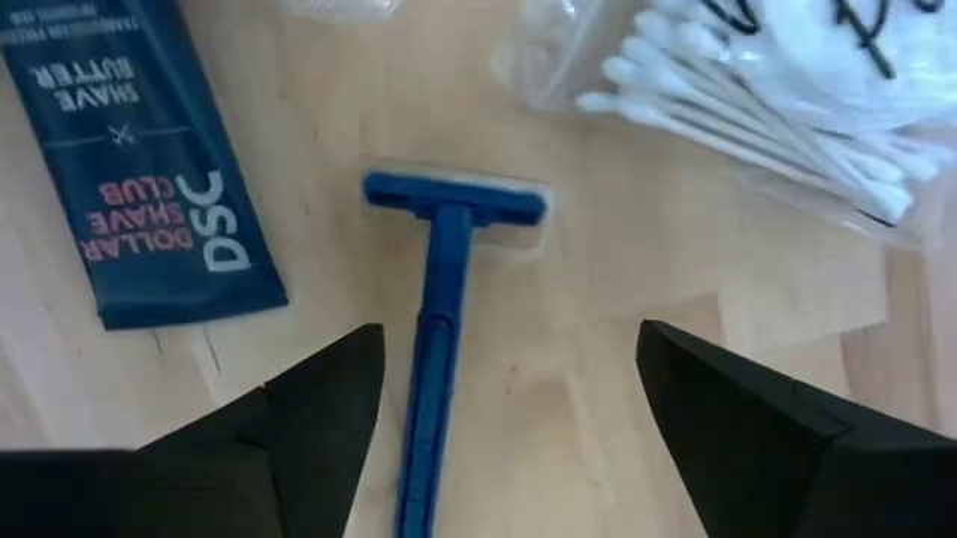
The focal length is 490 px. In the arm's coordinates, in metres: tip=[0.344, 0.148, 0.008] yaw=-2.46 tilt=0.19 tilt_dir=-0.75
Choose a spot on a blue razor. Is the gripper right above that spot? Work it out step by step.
Blue razor: pixel (434, 329)
Going straight down, the gripper lands at: (520, 330)
Gap right in the image ≈ -0.020 m
Gap up in the image ≈ 0.003 m
Image right, in the arm's axes = (cos(yaw), sin(yaw)) = (cos(-2.46), sin(-2.46)) = (-0.777, -0.630)
Image up, in the arm's axes = (-sin(yaw), cos(yaw)) = (0.630, -0.777)
Move = gap right × image right + gap up × image up = -0.020 × (-0.777, -0.630) + 0.003 × (0.630, -0.777) = (0.017, 0.010) m
Goal = tip + move = (0.344, 0.148) + (0.017, 0.010) = (0.361, 0.158) m
Distance to move = √(0.017² + 0.010²) = 0.01972 m
Lined up (within 0.02 m)? 0.01972 < 0.02, so yes
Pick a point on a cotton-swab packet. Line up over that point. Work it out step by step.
Cotton-swab packet: pixel (763, 103)
Going straight down, the gripper lands at: (520, 330)
Gap right in the image ≈ 0.051 m
Gap up in the image ≈ 0.053 m
Image right, in the arm's axes = (cos(yaw), sin(yaw)) = (cos(-2.46), sin(-2.46)) = (-0.777, -0.630)
Image up, in the arm's axes = (-sin(yaw), cos(yaw)) = (0.630, -0.777)
Move = gap right × image right + gap up × image up = 0.051 × (-0.777, -0.630) + 0.053 × (0.630, -0.777) = (-0.006, -0.073) m
Goal = tip + move = (0.344, 0.148) + (-0.006, -0.073) = (0.338, 0.075) m
Distance to move = √((-0.006)² + (-0.073)²) = 0.073 m
Lined up already (within 0.02 m)? 0.073 ≥ 0.02, so no
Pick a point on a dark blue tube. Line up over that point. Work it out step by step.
Dark blue tube: pixel (150, 165)
Going straight down, the gripper lands at: (520, 330)
Gap right in the image ≈ -0.079 m
Gap up in the image ≈ 0.041 m
Image right, in the arm's axes = (cos(yaw), sin(yaw)) = (cos(-2.46), sin(-2.46)) = (-0.777, -0.630)
Image up, in the arm's axes = (-sin(yaw), cos(yaw)) = (0.630, -0.777)
Move = gap right × image right + gap up × image up = -0.079 × (-0.777, -0.630) + 0.041 × (0.630, -0.777) = (0.087, 0.018) m
Goal = tip + move = (0.344, 0.148) + (0.087, 0.018) = (0.431, 0.166) m
Distance to move = √(0.087² + 0.018²) = 0.089 m
Lined up already (within 0.02 m)? 0.089 ≥ 0.02, so no
